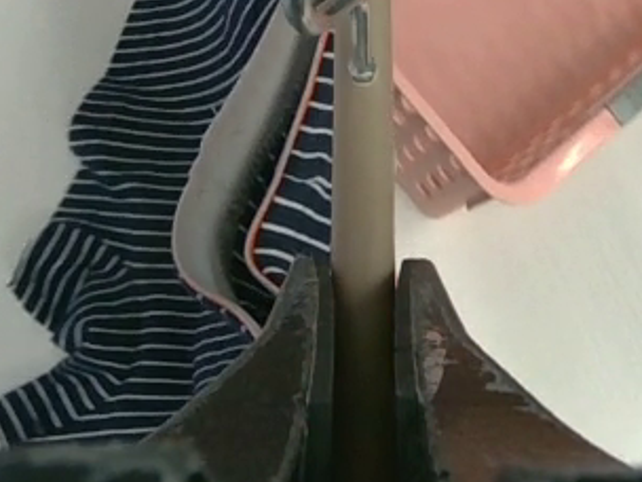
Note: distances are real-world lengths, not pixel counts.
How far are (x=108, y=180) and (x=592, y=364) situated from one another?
0.231 meters

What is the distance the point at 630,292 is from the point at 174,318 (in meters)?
0.216

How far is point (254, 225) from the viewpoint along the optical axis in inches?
7.64

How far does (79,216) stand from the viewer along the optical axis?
0.376 metres

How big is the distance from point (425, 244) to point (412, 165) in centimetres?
4.5

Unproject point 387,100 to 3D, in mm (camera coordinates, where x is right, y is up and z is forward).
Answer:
(11, 23, 149)

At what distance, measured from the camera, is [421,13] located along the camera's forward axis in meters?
0.433

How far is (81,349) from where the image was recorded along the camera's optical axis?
36.3 centimetres

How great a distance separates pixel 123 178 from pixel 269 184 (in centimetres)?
19.7

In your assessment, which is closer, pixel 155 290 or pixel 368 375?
pixel 368 375

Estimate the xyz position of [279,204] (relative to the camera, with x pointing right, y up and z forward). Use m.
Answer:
(-0.008, 0.008, 0.194)

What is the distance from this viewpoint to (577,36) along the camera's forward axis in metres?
0.450

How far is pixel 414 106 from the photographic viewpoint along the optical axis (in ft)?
1.096

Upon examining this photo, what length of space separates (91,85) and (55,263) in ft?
0.258

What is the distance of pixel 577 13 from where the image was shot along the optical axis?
0.453m

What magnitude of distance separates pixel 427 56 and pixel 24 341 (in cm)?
21.8

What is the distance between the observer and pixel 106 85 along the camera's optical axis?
38.4 centimetres

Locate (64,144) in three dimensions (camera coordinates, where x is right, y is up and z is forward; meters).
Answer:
(-0.106, 0.041, 0.386)

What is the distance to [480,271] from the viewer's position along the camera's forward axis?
0.417 m
